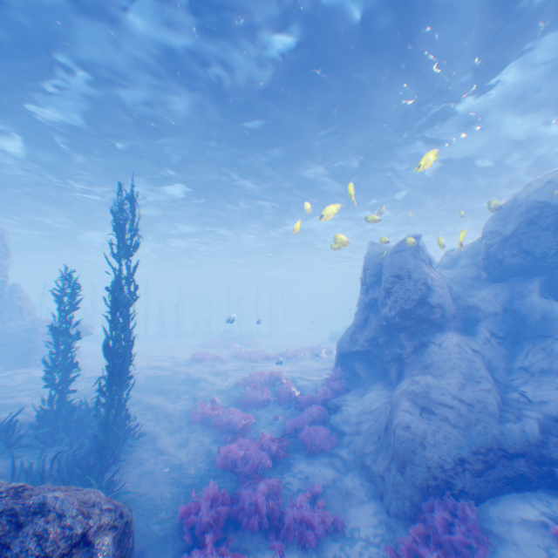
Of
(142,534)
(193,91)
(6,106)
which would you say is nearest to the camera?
(142,534)

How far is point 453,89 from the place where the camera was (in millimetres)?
11734

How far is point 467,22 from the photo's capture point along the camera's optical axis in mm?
9039

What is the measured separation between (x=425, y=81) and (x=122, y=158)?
16.3m

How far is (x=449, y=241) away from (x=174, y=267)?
46.6m

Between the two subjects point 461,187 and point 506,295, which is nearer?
point 506,295

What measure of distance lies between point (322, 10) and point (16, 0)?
9.24m

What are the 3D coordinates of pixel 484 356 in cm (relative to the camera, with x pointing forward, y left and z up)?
(918, -676, -254)

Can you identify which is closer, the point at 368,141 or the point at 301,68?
the point at 301,68

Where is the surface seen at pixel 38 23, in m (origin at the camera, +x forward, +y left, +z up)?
(9.02, 7.77, 8.28)

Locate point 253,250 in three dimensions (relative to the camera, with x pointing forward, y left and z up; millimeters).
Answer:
(41000, 3780, 4164)

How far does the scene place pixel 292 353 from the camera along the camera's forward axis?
2088 centimetres

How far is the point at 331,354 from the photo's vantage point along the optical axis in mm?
23641

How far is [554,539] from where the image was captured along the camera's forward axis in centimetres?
578

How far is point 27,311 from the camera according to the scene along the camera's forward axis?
21703mm

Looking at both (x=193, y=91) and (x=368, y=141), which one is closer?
(x=193, y=91)

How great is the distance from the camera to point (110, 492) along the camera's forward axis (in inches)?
297

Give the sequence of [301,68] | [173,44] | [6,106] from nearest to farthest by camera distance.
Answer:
[173,44]
[301,68]
[6,106]

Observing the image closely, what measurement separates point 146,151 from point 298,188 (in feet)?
34.0

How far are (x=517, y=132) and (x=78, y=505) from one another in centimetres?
2162

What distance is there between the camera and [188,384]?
48.6 ft

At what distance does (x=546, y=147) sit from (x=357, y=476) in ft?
65.8

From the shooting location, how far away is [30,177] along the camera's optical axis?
751 inches
